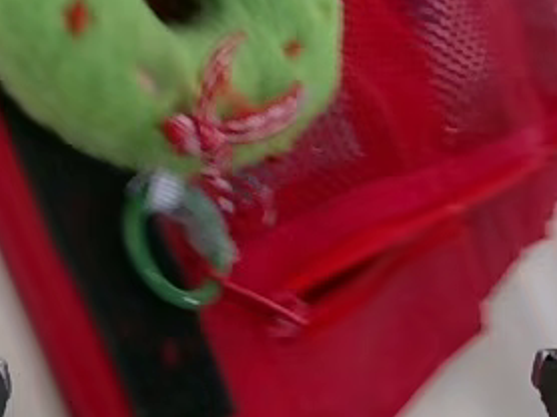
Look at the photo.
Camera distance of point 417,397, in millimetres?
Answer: 201
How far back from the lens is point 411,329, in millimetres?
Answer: 204
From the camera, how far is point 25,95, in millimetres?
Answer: 106
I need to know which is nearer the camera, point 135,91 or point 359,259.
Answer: point 135,91
